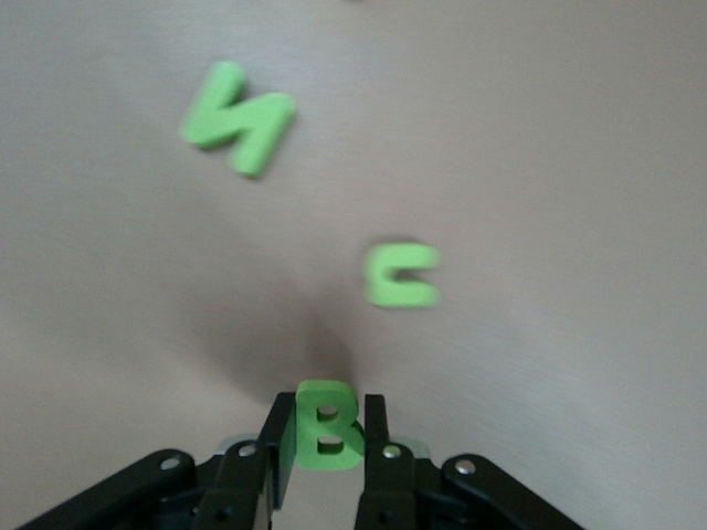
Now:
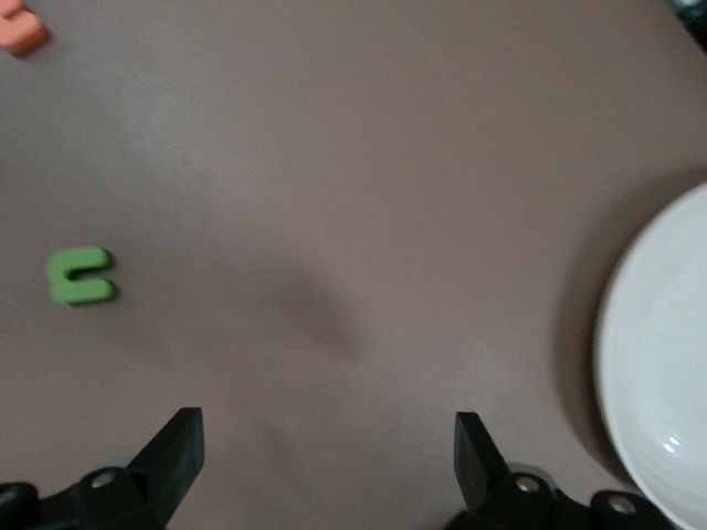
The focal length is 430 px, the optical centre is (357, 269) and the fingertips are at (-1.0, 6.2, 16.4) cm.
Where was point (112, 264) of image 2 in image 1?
[439, 264]
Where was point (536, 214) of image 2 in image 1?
out of view
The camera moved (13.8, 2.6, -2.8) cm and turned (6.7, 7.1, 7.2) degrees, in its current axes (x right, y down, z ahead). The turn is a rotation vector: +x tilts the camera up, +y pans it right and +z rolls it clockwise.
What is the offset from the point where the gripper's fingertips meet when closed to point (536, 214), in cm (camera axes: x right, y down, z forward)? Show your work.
Same point in image 1: out of view, so can't triangulate
Depth by eye ≈ 23.7 cm
Right of the camera ≈ 10.0 cm
Down from the camera ≈ -3.1 cm
From the fingertips = (right, down, depth) − fingertips = (10.0, -3.1, 23.7) − (-1.0, 6.2, 16.4) = (11.0, -9.3, 7.3) cm
Between the fingers? no
